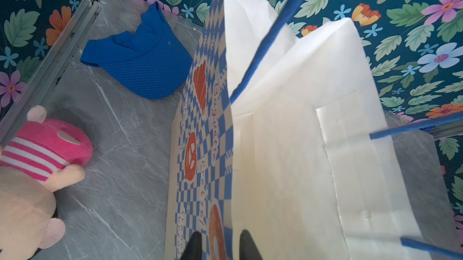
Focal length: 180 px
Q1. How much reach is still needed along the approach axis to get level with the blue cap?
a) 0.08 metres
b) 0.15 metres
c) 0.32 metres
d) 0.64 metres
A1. c

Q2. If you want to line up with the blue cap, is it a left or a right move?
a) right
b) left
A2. b

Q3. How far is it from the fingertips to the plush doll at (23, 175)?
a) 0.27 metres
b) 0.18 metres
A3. a

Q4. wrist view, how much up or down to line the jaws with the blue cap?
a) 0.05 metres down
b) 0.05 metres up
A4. b

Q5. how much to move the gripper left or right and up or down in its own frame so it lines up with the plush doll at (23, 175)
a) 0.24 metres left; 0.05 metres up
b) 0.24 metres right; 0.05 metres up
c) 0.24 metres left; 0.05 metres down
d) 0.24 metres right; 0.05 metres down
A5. c

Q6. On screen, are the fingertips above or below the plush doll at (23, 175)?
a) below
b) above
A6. a

